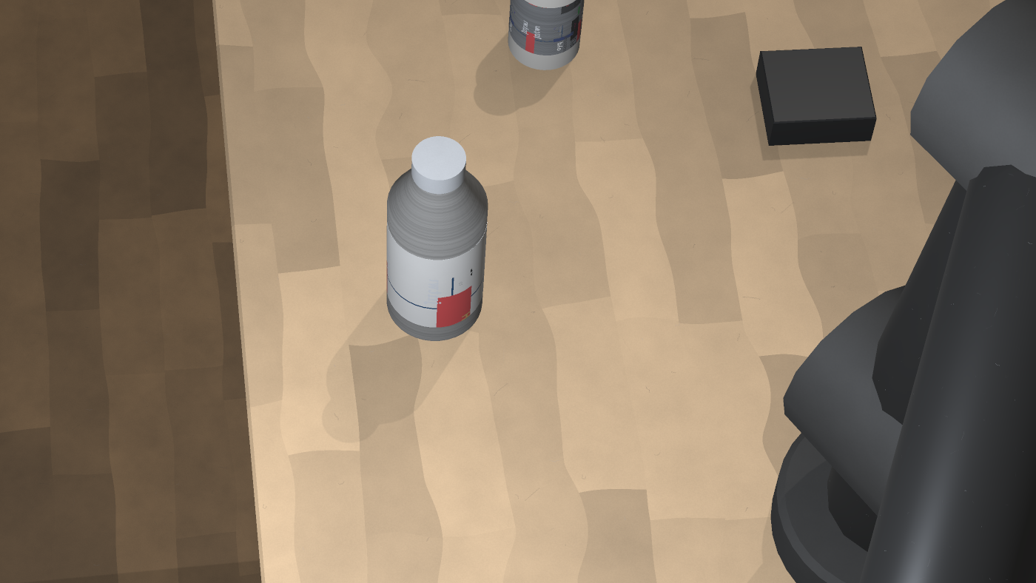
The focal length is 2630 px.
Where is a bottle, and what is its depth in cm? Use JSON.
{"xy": [436, 243], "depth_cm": 146.5}
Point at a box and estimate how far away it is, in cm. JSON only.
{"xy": [815, 96], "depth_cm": 163.0}
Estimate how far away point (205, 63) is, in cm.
256.9
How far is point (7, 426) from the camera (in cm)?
233.7
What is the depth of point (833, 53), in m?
1.65
